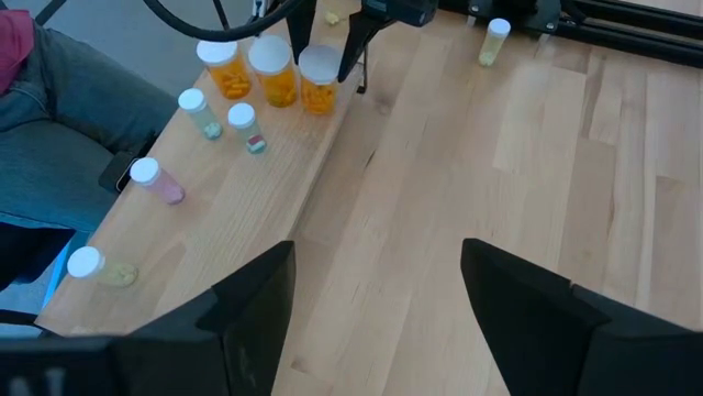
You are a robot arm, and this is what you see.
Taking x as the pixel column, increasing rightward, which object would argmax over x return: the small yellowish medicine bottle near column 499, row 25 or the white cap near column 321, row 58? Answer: the small yellowish medicine bottle
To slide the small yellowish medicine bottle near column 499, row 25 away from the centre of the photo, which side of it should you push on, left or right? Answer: left
